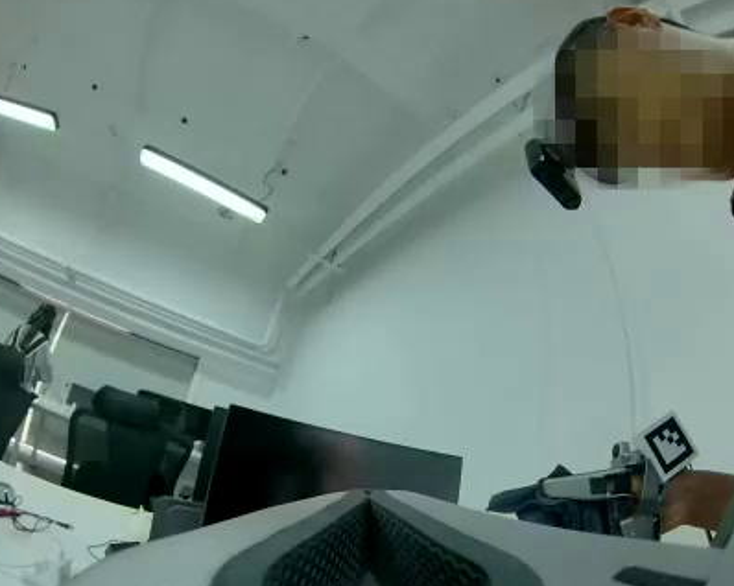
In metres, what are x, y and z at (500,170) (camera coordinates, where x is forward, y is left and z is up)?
(1.786, -0.886, 0.853)

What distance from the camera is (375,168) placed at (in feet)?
7.743

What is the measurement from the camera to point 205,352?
271.6cm

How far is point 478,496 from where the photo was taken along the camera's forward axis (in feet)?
2.807

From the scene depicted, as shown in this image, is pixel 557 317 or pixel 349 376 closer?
pixel 557 317

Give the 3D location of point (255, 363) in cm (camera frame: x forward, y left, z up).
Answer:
(287.9, 124.4, -75.6)

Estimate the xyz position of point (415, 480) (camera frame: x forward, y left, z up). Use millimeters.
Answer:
(545, -118, -428)

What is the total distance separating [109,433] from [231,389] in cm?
189.4

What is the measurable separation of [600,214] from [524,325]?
2.086 ft

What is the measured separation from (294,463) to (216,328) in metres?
2.596

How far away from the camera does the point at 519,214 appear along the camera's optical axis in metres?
1.472

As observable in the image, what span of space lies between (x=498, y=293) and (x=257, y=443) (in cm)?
127.2

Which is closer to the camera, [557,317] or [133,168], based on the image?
[557,317]

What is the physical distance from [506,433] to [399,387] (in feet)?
2.242

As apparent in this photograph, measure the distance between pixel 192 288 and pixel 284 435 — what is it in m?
2.772

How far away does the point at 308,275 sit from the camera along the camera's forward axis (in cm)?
295.9

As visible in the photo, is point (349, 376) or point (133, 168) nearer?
point (349, 376)

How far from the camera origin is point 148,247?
244.4 centimetres

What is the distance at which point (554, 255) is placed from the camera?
118.4 centimetres

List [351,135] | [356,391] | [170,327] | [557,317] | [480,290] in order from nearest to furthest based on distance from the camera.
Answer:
[557,317]
[480,290]
[356,391]
[351,135]
[170,327]

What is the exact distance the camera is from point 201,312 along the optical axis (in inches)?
102.78

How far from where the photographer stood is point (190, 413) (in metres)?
2.082

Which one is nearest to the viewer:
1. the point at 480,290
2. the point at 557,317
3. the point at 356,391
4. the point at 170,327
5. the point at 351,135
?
the point at 557,317
